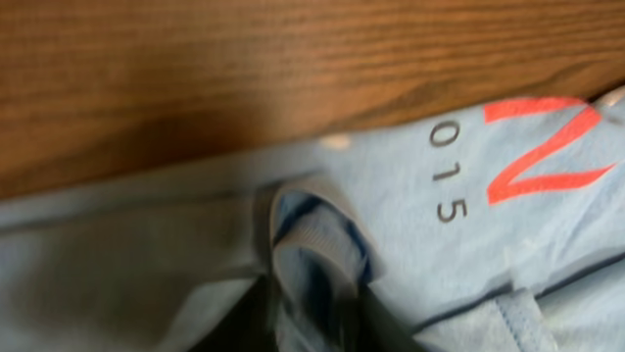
### Estimate how far from the lens pixel x=258, y=21 is.
It's about 10.7 cm away.

### Say how far pixel x=135, y=324 is from pixel x=349, y=50.
roughly 12.3 cm

### depth of pixel x=135, y=324
About 11.0 cm.

### How far is it from pixel x=258, y=21 over to pixel x=276, y=146?
Straight line: 4.2 cm.

### Pixel x=263, y=240 is how far from the camera?
The depth is 11.4 cm.

### Given pixel x=600, y=16 and pixel x=276, y=146, return the one farther from the camera.
Pixel x=600, y=16 is deeper.

### Need depth of pixel x=349, y=50 from the camera.
Looks like 11.6 cm.

